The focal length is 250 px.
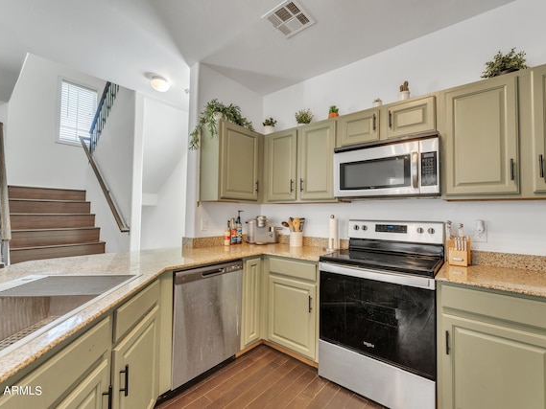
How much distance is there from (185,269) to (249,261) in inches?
23.9

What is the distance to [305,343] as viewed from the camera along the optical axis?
83.1 inches

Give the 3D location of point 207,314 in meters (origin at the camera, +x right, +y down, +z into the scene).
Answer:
(-0.50, 0.85, 1.97)

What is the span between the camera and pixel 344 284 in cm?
186

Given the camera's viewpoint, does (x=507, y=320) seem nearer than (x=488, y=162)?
Yes

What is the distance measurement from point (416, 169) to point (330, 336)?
4.66ft

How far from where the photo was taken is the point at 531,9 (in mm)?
1733

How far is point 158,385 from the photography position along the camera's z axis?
1.70 meters

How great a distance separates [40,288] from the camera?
1.26m

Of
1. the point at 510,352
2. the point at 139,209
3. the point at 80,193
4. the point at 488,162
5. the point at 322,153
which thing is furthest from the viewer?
the point at 80,193

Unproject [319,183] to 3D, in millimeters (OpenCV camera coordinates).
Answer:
(447, -203, 2423)

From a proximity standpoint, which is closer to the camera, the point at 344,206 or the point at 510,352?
the point at 510,352

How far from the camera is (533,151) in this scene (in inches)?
58.1

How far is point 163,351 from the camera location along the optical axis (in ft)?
5.69

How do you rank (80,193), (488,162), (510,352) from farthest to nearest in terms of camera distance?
1. (80,193)
2. (488,162)
3. (510,352)

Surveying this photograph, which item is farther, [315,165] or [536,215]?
[315,165]

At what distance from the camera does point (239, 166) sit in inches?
103

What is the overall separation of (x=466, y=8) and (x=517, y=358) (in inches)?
92.6

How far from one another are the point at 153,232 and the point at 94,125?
2.38 meters

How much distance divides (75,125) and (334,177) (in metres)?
5.50

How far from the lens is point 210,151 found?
8.23 ft

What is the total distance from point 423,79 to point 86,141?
583cm

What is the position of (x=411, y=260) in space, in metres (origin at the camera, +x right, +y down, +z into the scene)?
(1.04, 0.42, 1.88)
